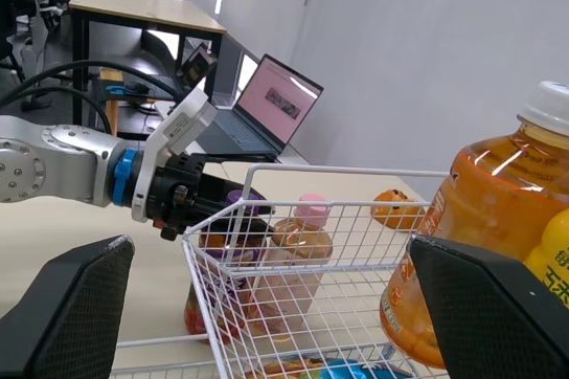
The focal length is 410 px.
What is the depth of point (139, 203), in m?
0.334
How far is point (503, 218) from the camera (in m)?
0.192
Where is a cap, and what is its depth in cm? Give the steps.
Location: (548, 109)
Edges: (545, 128), (560, 84)
Span in pixels = sqrt((560 - 545)^2 + (128 - 84)^2) = 46 px
True span ≈ 2.2 cm
Distance from the camera = focal length * true span / span in pixels = 410 * 2.2 / 46 = 19.6 cm
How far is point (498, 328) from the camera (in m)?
0.070
